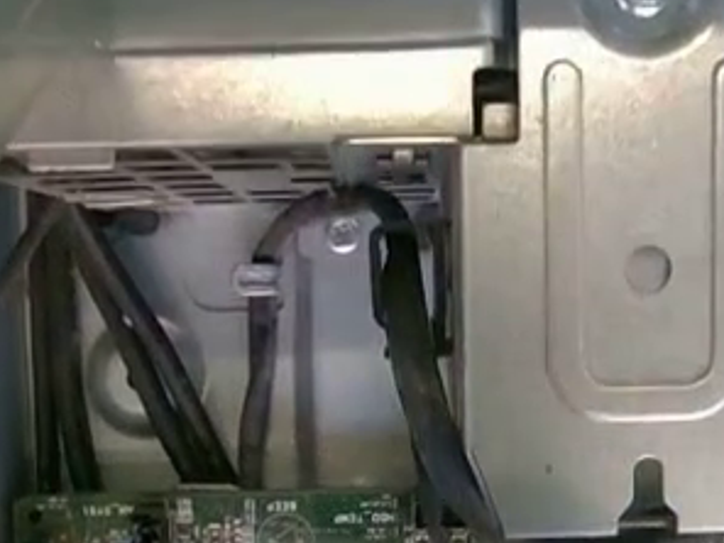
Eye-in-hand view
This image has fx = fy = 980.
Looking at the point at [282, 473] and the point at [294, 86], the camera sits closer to the point at [294, 86].
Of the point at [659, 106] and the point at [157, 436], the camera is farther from the point at [157, 436].
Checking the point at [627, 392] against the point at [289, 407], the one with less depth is the point at [627, 392].
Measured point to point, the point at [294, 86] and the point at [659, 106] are 0.05 metres apart.
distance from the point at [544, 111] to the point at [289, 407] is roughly 0.12 metres
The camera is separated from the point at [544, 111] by 0.13 metres.
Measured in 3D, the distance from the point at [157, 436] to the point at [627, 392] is 0.13 metres.
